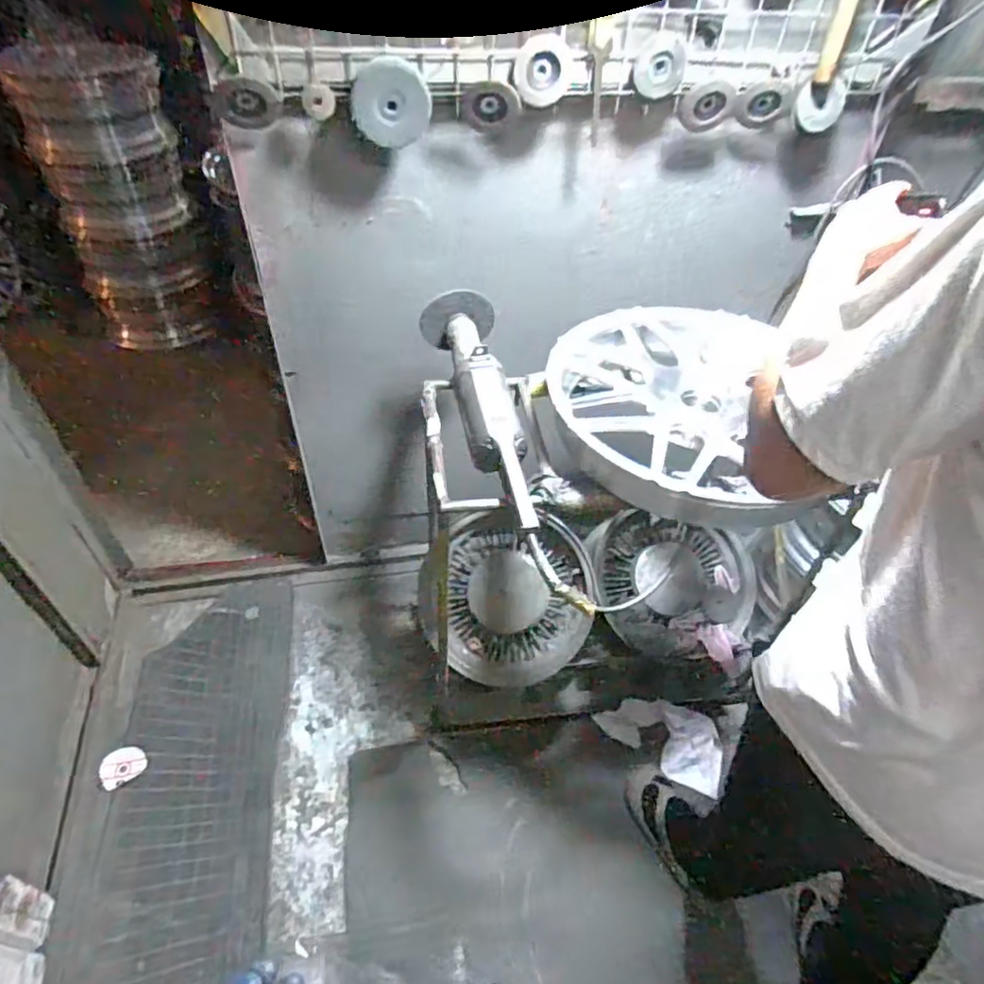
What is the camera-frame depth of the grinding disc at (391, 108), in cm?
95.2
